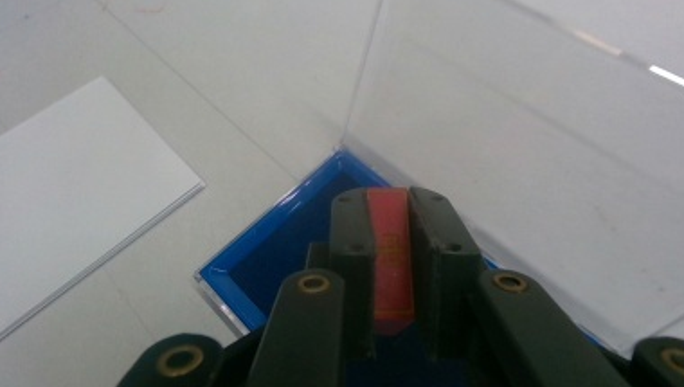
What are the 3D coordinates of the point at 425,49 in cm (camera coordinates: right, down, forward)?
(5.0, -8.6, 23.4)

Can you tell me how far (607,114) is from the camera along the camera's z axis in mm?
201

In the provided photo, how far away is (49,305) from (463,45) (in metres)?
0.250

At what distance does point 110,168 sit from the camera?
7.90 inches

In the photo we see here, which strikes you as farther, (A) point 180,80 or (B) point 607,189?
(A) point 180,80

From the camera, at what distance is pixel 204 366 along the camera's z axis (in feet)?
0.185

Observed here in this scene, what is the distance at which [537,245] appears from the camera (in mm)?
168

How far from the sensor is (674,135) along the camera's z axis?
0.630 feet

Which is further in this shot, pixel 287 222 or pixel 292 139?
pixel 292 139

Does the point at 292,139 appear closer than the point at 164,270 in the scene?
No

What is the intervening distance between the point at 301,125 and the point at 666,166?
182mm

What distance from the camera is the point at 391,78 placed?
22.4 centimetres

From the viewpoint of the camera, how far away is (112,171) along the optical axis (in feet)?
0.655

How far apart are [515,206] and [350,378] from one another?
0.350ft

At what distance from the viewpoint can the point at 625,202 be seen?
175 mm

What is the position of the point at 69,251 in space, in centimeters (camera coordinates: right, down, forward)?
(-12.3, 2.6, 17.8)

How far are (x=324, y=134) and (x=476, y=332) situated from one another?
14.9cm

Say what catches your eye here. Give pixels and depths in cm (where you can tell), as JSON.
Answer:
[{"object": "white sheet", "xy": [53, 200], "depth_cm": 19.3}, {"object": "shallow blue tray", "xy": [278, 245], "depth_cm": 15.9}, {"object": "clear lid", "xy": [528, 164]}]
